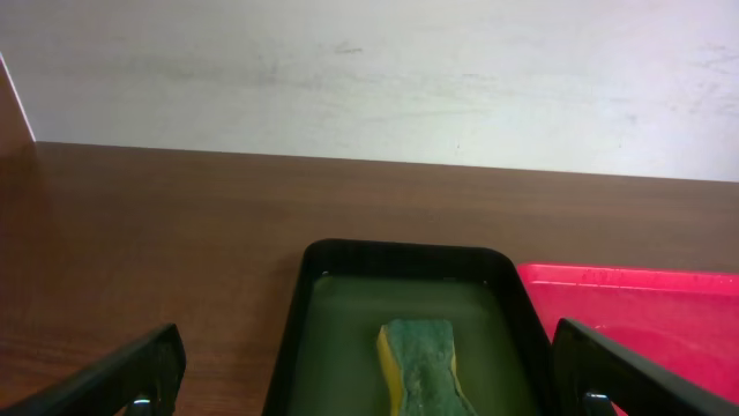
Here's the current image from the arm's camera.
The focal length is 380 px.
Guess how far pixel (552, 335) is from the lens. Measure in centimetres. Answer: Somewhere near 31.6cm.
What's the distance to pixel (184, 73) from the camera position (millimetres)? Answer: 556mm from the camera.
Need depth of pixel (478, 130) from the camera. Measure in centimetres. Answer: 59.7cm or so.
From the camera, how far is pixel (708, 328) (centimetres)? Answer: It's roughly 33.4cm from the lens.
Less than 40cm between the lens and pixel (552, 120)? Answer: no
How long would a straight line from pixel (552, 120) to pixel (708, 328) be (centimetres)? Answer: Estimated: 35.4cm.
